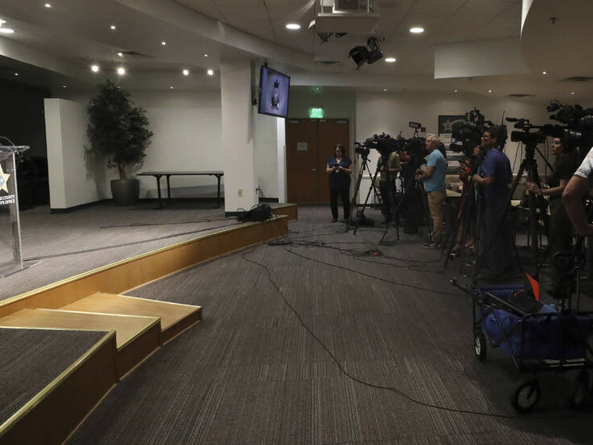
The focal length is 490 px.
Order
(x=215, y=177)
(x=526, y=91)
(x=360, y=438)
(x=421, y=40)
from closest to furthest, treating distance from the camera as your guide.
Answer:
(x=360, y=438)
(x=421, y=40)
(x=526, y=91)
(x=215, y=177)

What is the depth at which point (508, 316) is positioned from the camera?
237 centimetres

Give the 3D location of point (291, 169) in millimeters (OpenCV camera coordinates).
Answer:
(-95, -1288, 12122)

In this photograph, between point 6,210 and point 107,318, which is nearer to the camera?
point 107,318

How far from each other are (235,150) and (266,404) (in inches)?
253

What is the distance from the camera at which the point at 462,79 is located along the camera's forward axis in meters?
8.39

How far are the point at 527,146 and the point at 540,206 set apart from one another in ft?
5.63

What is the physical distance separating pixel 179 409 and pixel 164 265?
2.91 meters

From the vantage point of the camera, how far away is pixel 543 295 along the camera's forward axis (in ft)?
12.9

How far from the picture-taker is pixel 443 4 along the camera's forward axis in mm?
5679

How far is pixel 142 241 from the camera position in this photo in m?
6.23

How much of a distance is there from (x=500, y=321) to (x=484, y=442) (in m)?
0.65

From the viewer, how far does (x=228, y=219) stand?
8386 mm

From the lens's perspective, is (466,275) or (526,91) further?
(526,91)

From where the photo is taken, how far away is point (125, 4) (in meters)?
5.35

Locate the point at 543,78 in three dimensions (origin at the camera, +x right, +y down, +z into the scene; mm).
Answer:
(4163, -2442, 7818)

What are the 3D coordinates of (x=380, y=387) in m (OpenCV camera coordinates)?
(0.44, 0.87, 2.54)

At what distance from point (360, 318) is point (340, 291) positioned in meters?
0.77

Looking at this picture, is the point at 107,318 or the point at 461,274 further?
the point at 461,274

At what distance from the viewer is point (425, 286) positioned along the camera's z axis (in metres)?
4.48

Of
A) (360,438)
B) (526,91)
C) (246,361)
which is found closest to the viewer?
(360,438)

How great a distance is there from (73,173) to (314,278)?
730 cm

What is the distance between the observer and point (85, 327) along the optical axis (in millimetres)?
3176
